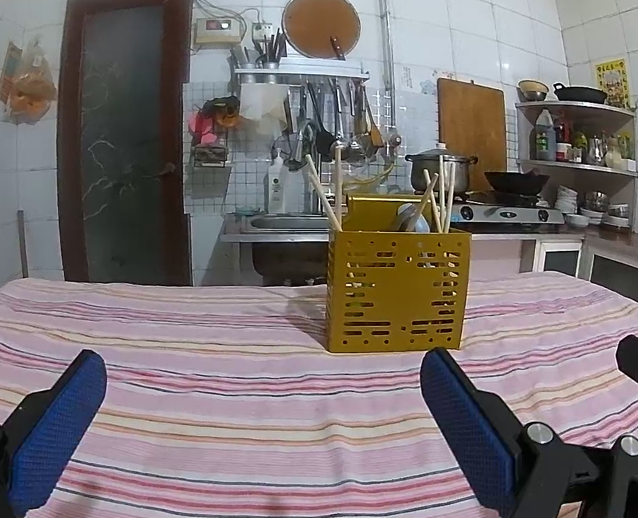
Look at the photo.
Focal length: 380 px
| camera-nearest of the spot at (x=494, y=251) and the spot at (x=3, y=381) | The spot at (x=3, y=381). |
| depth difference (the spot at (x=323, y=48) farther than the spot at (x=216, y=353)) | 1.19 meters. |
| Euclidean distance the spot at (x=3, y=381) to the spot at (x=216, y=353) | 0.22 meters. |
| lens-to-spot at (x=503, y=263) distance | 1.40 meters. |
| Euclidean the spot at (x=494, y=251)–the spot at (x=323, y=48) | 1.14 meters. |
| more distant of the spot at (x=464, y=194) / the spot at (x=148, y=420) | The spot at (x=464, y=194). |
